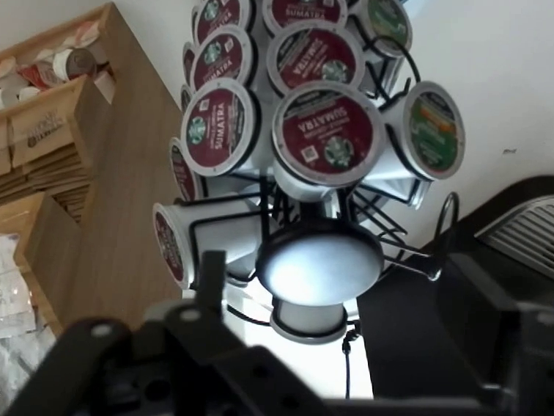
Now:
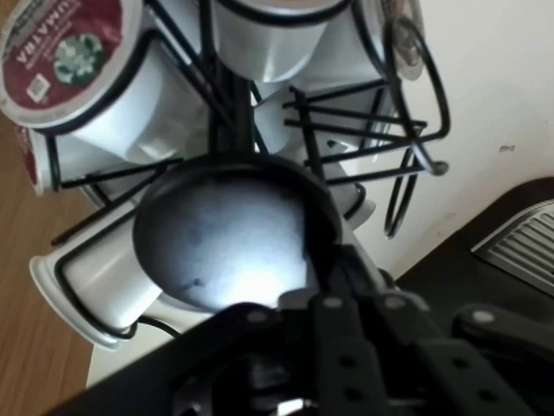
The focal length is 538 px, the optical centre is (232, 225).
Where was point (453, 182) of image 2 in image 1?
[463, 179]
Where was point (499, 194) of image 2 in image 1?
[501, 188]
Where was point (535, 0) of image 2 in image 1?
[538, 34]
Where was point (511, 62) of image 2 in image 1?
[516, 83]
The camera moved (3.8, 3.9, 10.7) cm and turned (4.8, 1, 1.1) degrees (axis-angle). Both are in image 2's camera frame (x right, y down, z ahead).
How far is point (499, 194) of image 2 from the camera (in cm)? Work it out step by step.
Match in image 1: (501, 188)
Lens distortion: small
With the camera's turn undone = (501, 188) rotated by (-4.8, -1, -1.1) degrees = (488, 228)
Parallax in y = 228 - 194 = 34 px
Pixels from centre = 228 - 225 = 3 px
Depth = (focal length * move down - pixels from centre * move ahead) / parallax = (538 * 3.9 - 3 * 10.7) / 34 = (2098.2 - 32.1) / 34 = 2066.1 / 34 = 60.8 cm
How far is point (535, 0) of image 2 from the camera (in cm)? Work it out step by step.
Match in image 1: (538, 34)
Lens distortion: small
With the camera's turn undone = (538, 34) rotated by (-4.8, -1, -1.1) degrees = (515, 79)
Parallax in y = 79 - 0 = 79 px
Pixels from centre = 79 - 225 = -146 px
Depth = (focal length * move down - pixels from centre * move ahead) / parallax = (538 * 3.9 - (-146) * 10.7) / 79 = (2098.2 - (-1562.2)) / 79 = 3660.4 / 79 = 46.3 cm
